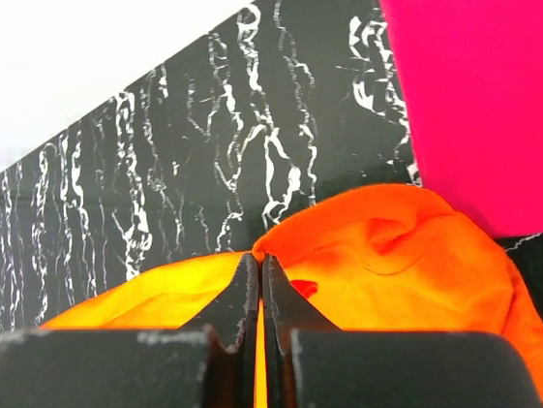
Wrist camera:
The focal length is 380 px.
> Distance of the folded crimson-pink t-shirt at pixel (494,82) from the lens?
9.3 in
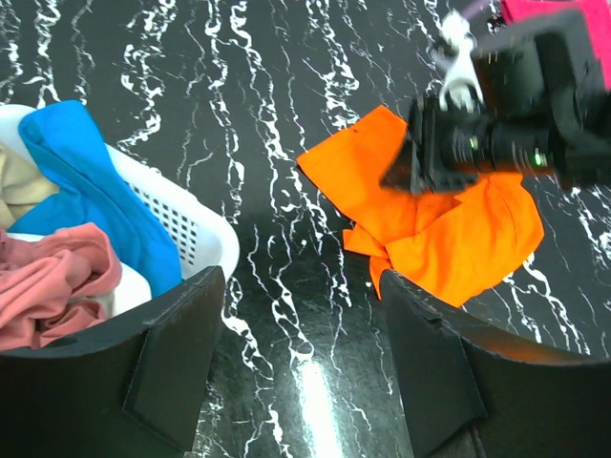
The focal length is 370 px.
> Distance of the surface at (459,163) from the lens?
13.8 in
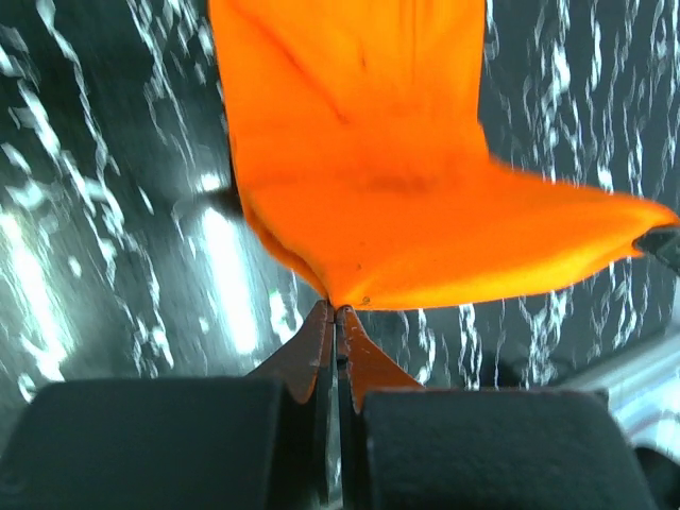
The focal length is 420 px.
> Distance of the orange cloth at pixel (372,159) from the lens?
11.7 in
